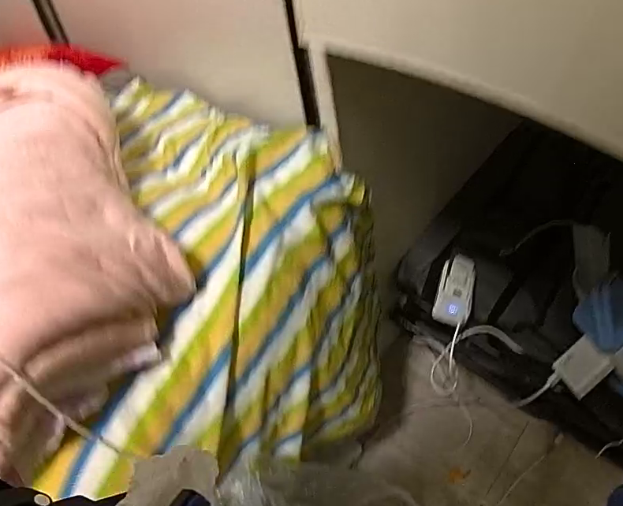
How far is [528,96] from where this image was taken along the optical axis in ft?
0.84

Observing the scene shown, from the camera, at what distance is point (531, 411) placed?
669 mm

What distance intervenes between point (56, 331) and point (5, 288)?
52 millimetres

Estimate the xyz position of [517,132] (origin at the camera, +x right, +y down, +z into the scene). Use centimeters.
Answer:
(39.1, -25.6, 87.7)

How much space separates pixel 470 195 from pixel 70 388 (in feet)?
2.24

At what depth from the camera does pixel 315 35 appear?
34.0cm

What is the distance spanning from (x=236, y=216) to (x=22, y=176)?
0.676 ft

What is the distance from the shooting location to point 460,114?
65.0 centimetres

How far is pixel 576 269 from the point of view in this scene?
61.9 cm

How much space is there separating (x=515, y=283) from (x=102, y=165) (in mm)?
575

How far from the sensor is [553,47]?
22.1cm

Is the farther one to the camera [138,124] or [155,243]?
[138,124]

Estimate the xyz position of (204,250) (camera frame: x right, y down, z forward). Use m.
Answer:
(-0.096, -0.005, 0.428)

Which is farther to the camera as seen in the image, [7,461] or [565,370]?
[565,370]

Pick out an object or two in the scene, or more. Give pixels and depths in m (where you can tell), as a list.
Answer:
- tissue (167, 480)
- pink quilt (41, 266): 0.307 m

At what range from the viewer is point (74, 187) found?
387 mm

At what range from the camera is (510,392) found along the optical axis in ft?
2.10

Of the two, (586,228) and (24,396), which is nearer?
(24,396)
